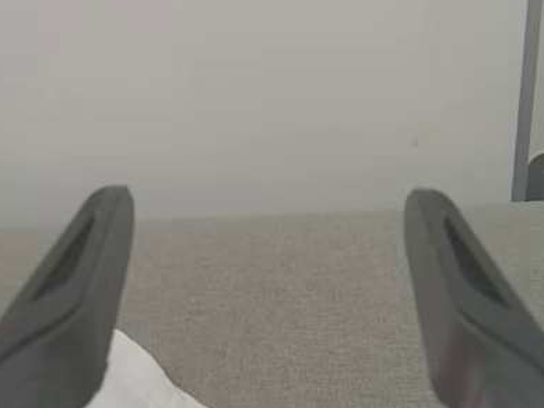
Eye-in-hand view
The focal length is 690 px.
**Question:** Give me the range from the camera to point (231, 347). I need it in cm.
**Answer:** 41.4 centimeters

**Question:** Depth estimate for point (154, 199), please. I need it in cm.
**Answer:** 73.6 centimeters

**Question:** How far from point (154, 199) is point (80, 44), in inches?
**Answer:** 7.3 inches

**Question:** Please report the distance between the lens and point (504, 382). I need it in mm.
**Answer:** 79 millimeters

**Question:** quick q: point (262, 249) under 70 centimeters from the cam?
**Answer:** yes

